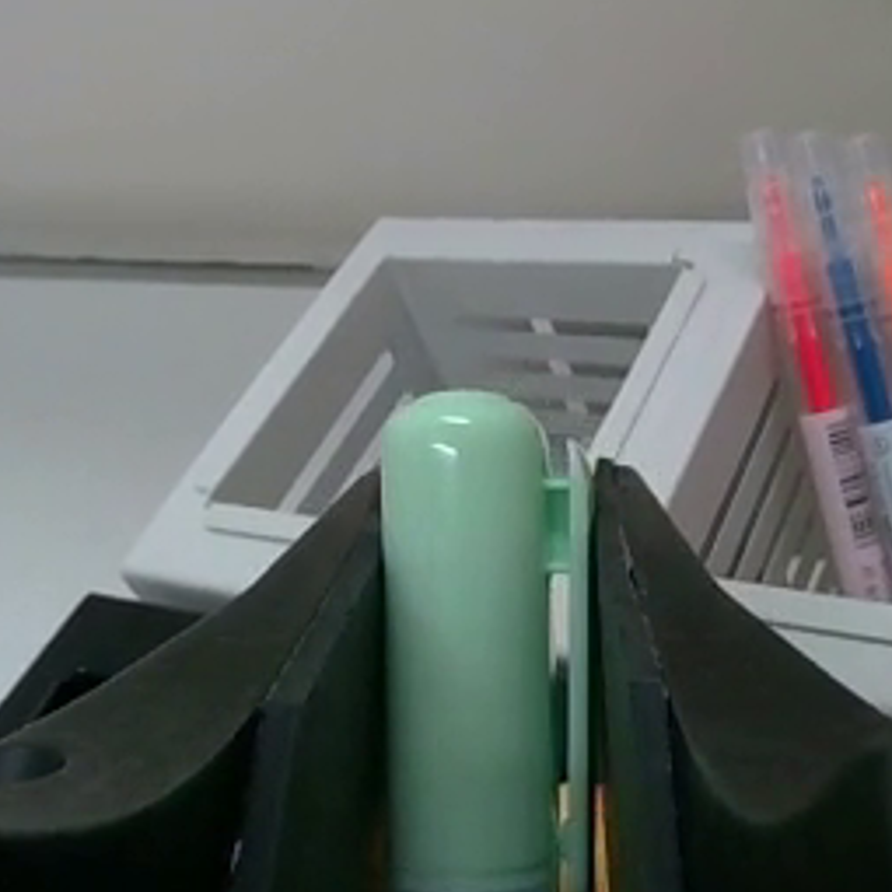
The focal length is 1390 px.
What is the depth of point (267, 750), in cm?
8.0
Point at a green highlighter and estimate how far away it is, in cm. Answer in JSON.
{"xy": [473, 508], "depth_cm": 11.6}
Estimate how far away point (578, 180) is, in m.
0.51
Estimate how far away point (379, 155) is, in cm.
54.0
